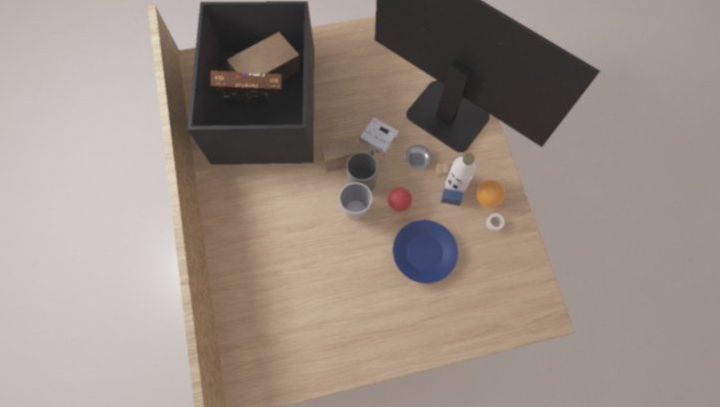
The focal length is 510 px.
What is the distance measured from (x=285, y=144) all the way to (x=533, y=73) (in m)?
0.66

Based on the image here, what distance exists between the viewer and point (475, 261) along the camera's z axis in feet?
4.66

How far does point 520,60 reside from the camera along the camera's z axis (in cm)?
116.6

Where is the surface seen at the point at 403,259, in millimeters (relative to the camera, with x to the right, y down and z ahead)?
(122, 156, 1412)

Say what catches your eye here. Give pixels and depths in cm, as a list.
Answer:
- block (451, 197): 144.2 cm
- box (267, 59): 148.7 cm
- bowl (417, 157): 152.2 cm
- monitor (473, 60): 127.4 cm

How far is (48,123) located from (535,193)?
2160 millimetres

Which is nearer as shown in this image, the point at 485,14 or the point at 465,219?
the point at 485,14

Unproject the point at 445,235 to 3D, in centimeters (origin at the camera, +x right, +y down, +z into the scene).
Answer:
(24.2, 9.1, 142.9)

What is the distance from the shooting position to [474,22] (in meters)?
1.17

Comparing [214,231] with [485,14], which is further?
[214,231]

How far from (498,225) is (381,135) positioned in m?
0.43

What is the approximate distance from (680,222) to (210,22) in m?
2.01

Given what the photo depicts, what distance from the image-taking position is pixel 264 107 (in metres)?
1.58

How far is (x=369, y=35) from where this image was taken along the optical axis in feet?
5.49

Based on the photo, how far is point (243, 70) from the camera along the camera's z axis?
146.4cm

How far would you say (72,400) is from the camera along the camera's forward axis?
191.4cm

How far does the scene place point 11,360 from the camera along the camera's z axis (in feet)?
6.44

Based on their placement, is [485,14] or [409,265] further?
[409,265]
